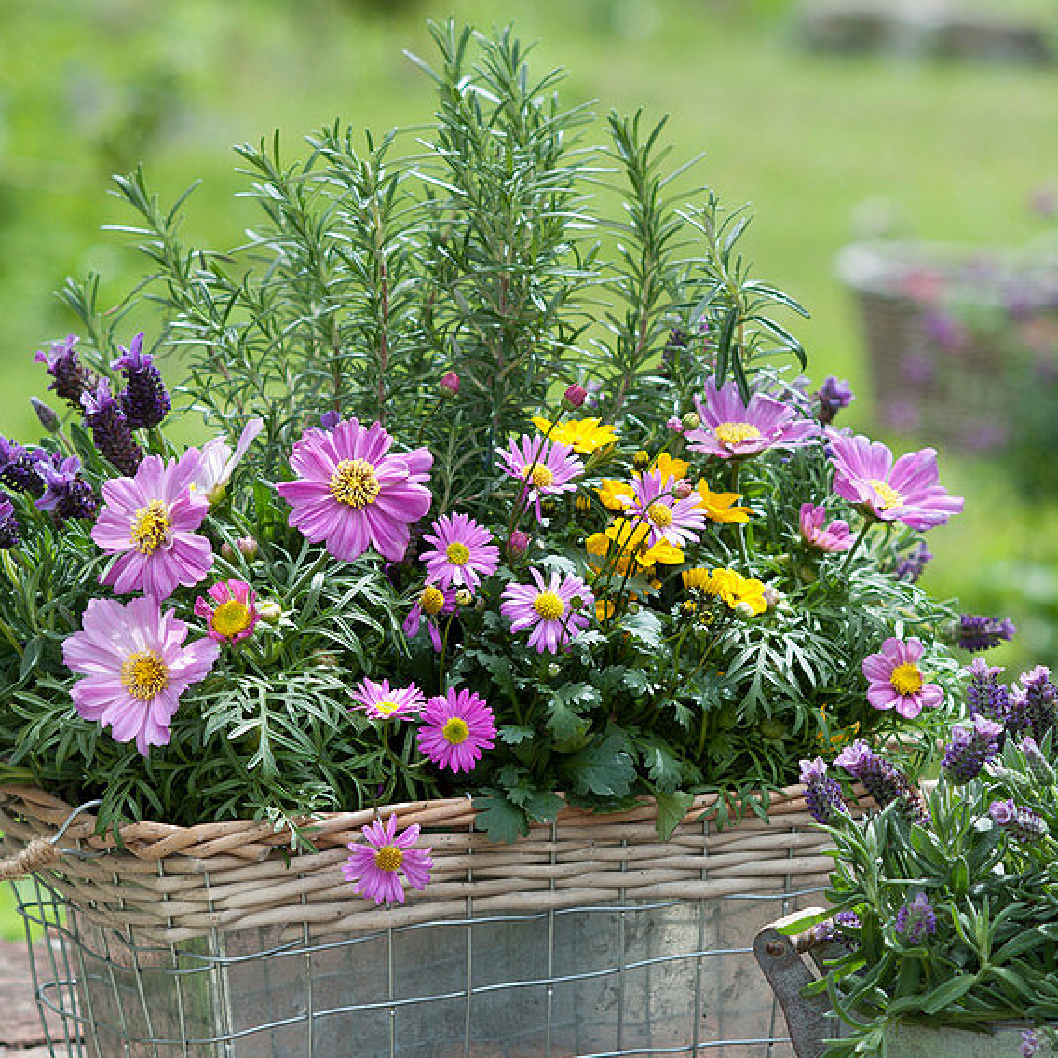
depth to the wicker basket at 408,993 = 131cm
